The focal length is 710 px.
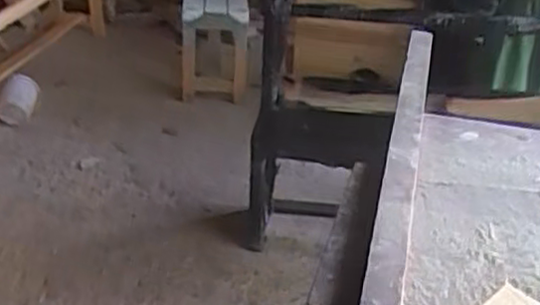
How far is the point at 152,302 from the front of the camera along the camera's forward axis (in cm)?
235.9

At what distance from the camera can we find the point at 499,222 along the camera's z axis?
112.2 cm

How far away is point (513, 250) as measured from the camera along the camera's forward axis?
106.1cm

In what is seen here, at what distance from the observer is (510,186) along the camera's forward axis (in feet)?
4.056

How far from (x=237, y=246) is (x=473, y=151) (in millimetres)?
1475

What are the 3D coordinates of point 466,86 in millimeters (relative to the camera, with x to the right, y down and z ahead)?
(656, -215, 2420)

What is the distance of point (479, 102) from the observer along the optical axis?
2533 mm

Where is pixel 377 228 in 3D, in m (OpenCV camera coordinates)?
(0.164, 0.117, 1.080)

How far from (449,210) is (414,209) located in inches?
2.39

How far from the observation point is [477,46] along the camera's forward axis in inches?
88.05

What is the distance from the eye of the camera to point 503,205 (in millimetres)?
1176

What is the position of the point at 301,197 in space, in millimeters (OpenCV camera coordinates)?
(126, 182, 2802)

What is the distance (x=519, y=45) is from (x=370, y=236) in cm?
139.4

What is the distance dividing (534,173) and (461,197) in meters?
0.169

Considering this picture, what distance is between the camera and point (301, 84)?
8.724 feet

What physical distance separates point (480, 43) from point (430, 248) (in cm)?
133.5

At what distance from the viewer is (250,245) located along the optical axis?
2.667m
